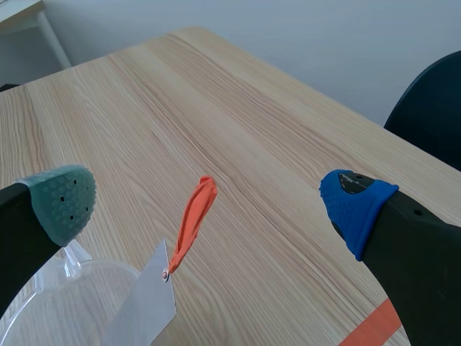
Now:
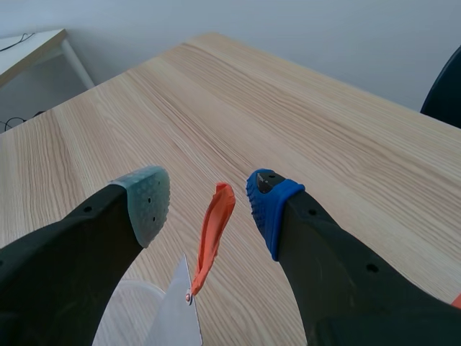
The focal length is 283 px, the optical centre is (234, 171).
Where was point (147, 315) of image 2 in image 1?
[116, 296]
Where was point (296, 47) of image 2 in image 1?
[279, 51]
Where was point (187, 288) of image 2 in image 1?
[164, 267]
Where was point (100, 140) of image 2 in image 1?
[77, 122]
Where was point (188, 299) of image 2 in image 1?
[165, 276]
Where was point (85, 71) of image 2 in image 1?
[61, 48]
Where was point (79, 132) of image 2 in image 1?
[55, 112]
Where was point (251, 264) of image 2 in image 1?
[220, 254]
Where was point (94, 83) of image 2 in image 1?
[71, 62]
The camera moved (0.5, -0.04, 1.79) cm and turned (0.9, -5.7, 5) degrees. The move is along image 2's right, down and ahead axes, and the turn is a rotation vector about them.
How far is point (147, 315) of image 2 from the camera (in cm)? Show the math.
Same point in image 1: (116, 296)
Lens distortion: small
Corrected for the turn = (116, 296) rotated by (-0.9, 5.7, -5) degrees = (158, 305)
Parallax in x = 158 - 147 = 11 px
Pixels from centre = 158 - 234 = -76 px
Depth = (focal length · move right - pixels from centre · move ahead) / parallax = (283 · 0.5 - (-76) · 1.79) / 11 = (141.5 - (-136.04)) / 11 = 277.54 / 11 = 25.2 cm
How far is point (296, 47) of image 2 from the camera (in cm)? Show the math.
Same point in image 1: (279, 51)
Lens distortion: small
Corrected for the turn = (279, 51) rotated by (-0.9, 5.7, -5) degrees = (297, 49)
Parallax in y = 49 - 47 = 2 px, too small to triangulate
Depth by eye ≈ 83.9 cm
